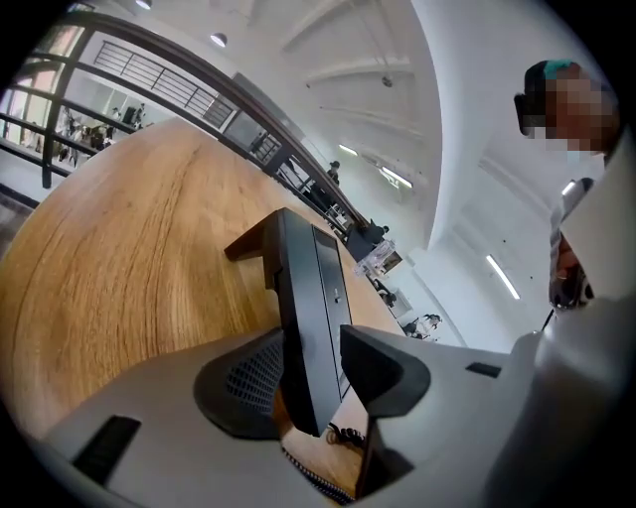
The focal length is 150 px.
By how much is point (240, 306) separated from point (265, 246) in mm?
68

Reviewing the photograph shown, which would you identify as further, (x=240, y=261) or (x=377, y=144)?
(x=377, y=144)

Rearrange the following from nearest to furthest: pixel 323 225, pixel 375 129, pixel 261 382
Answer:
1. pixel 261 382
2. pixel 323 225
3. pixel 375 129

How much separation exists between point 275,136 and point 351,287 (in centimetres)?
76.5

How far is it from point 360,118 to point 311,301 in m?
4.651

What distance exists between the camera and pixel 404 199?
3890mm

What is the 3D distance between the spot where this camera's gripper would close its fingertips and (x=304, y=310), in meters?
0.022

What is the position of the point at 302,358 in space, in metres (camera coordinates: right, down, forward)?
(-0.011, 0.083, 0.102)

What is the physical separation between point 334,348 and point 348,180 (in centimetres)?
558.3

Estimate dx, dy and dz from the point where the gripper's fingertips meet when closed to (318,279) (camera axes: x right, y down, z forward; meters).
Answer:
(-0.006, -0.030, 0.021)

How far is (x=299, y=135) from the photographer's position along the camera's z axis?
4411mm

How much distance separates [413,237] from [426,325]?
2.334m

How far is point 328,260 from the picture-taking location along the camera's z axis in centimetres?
16.1

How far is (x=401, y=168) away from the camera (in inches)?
127.16

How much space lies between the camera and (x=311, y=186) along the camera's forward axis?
2394 mm

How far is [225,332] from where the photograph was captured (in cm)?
10.3

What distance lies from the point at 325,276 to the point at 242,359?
10.0cm

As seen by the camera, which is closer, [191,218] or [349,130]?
[191,218]

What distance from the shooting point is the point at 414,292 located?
348.3 cm

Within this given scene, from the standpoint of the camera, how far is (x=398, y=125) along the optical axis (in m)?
2.313

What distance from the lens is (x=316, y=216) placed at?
0.838 metres

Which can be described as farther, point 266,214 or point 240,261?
point 266,214

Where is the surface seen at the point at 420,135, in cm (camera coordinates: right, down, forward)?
(201.5, -226.9, 207.7)

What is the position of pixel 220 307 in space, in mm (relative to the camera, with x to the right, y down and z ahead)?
(-85, 48, 115)

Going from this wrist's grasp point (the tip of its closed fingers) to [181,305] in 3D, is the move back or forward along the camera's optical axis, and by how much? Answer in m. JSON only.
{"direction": "back", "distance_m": 0.022}

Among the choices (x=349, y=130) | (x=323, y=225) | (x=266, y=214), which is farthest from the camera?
(x=349, y=130)

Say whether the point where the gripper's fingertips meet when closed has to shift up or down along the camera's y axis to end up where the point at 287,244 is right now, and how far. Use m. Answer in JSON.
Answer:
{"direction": "up", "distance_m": 0.059}
